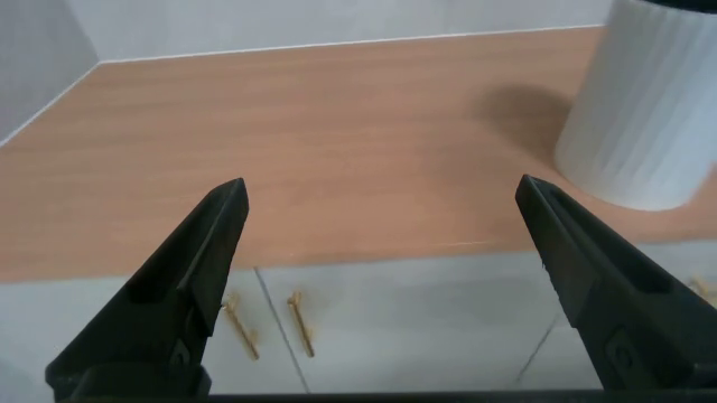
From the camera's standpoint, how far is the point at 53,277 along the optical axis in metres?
0.385

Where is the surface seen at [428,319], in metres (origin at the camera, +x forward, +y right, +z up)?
(0.496, 0.097, -0.157)

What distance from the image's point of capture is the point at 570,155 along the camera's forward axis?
1.372 ft

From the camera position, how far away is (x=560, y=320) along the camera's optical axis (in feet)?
1.782

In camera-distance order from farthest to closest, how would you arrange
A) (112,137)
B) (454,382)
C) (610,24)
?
(454,382), (112,137), (610,24)

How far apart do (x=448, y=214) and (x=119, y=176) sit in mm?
445

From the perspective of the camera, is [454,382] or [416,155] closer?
[416,155]

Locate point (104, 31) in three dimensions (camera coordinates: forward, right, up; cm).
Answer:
(78.1, -54.4, 37.2)

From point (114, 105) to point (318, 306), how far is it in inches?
21.52

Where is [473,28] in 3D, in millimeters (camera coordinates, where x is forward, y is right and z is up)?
(807, 258, 391)

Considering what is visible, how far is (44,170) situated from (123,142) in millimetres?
112

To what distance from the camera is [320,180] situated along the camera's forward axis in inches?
18.38

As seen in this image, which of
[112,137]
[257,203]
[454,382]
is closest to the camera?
[257,203]

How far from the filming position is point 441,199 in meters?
0.427

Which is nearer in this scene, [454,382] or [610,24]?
[610,24]

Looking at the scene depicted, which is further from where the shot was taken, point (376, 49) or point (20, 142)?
point (376, 49)

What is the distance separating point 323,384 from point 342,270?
42.8 centimetres

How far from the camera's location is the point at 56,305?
16.50 inches

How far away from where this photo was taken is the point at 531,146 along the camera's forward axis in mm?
493

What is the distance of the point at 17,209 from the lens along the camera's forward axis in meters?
0.471

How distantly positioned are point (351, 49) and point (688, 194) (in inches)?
25.06

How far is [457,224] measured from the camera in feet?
1.306

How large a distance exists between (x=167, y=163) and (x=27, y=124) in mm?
344
